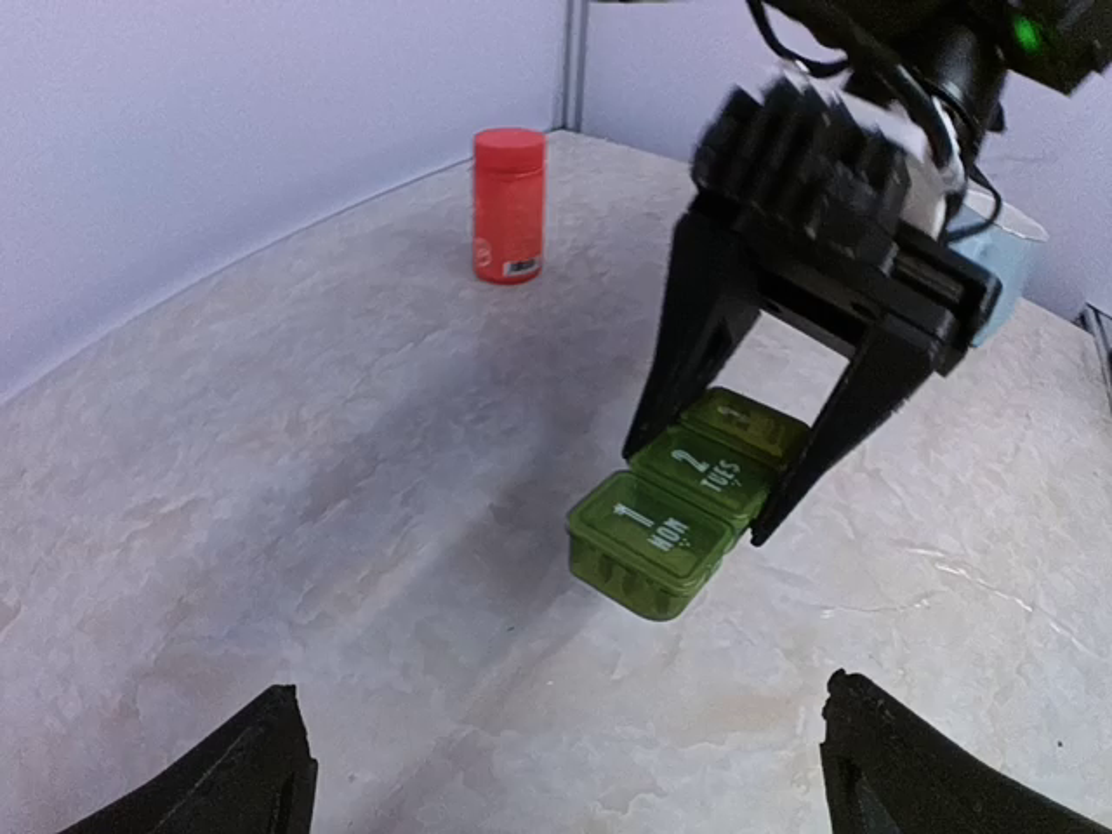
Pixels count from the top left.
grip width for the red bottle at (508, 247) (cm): 5
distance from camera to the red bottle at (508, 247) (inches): 17
